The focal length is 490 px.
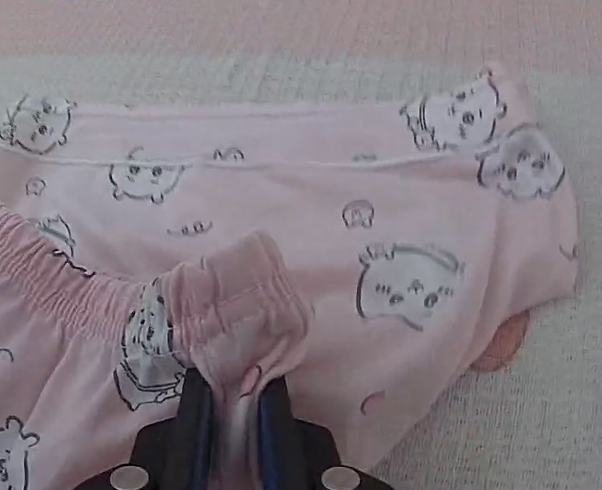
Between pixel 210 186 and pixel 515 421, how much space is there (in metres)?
0.128

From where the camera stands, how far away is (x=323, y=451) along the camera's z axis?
0.275ft

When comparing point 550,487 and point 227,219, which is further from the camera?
point 227,219

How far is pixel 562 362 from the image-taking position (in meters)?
0.123

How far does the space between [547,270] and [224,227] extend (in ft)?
0.345

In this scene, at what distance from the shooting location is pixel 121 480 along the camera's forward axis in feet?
0.228

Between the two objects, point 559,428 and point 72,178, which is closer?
point 559,428

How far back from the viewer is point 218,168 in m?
0.179

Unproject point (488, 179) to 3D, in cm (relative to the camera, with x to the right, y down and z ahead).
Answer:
(6.2, -2.1, 15.2)

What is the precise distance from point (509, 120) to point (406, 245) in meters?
0.057

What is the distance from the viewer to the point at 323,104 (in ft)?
0.610

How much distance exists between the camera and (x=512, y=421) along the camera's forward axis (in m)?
0.118

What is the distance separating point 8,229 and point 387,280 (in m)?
0.113

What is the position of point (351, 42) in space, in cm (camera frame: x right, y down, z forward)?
(2.4, -8.8, 20.2)

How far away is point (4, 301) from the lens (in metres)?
0.122

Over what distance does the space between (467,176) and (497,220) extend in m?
0.020

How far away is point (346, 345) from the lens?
0.418 ft

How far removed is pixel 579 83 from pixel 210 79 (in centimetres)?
15.8

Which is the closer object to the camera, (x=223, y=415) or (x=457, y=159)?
(x=223, y=415)

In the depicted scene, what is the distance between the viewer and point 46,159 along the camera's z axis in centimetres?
20.4

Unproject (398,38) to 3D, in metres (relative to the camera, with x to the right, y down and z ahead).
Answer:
(0.044, -0.088, 0.198)
